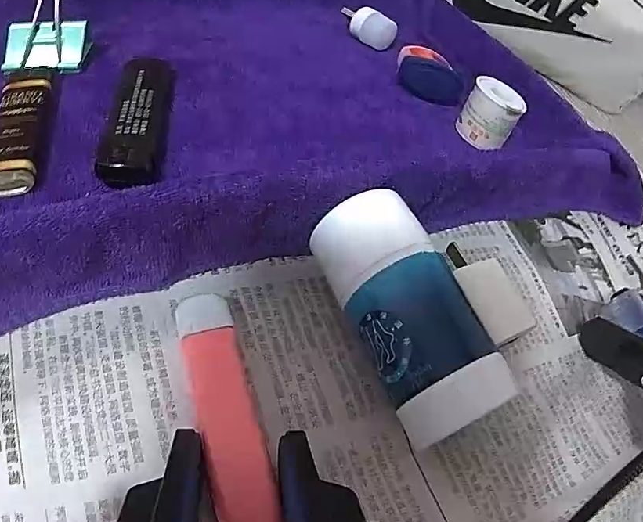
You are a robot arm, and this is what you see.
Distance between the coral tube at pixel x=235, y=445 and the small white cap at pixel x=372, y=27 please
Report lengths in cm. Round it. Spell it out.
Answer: twenty-six centimetres
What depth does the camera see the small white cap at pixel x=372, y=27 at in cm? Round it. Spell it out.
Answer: twenty-seven centimetres
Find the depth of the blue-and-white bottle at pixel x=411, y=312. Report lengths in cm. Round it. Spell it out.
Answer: thirteen centimetres
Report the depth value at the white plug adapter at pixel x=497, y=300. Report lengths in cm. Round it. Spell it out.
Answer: fifteen centimetres
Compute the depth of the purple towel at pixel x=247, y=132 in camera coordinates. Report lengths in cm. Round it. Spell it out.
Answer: twenty centimetres
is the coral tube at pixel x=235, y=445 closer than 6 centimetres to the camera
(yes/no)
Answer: no
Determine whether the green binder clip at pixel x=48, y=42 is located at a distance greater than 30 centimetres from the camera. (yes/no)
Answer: no
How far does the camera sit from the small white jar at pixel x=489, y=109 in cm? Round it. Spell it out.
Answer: twenty-three centimetres
